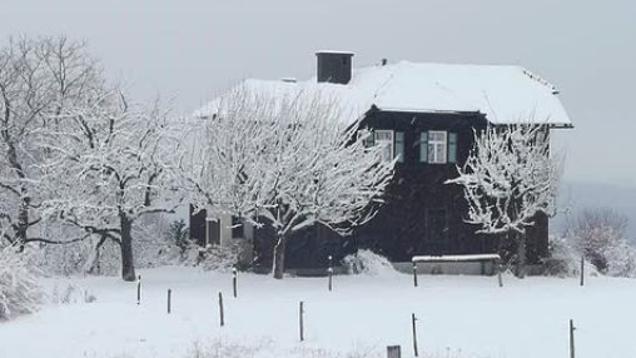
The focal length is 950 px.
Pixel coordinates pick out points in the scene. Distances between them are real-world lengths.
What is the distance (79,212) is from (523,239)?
18439 mm

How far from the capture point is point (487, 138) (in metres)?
41.2

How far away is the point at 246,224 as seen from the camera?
41712mm

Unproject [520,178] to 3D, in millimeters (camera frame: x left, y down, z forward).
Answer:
(-8511, -29, 40117)

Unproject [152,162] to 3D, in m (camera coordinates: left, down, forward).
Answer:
(6.25, -0.64, 35.58)

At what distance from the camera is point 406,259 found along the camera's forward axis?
40.8m

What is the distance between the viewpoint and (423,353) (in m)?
21.1

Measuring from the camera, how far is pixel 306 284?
35782 millimetres

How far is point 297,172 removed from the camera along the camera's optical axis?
3565 cm

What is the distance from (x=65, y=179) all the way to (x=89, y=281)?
13.3ft

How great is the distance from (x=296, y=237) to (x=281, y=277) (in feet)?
9.26

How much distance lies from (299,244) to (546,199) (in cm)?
1080

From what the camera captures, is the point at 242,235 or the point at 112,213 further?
the point at 242,235

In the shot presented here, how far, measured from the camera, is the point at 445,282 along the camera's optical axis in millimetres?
38223

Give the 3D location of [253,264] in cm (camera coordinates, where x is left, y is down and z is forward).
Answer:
(272, 361, 3994)

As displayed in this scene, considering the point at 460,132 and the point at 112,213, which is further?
the point at 460,132

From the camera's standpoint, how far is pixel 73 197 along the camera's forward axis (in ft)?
116

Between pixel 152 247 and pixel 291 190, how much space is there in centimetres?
1353

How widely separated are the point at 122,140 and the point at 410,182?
12.7 meters

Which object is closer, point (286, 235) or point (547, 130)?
point (286, 235)

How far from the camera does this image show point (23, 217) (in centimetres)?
4033
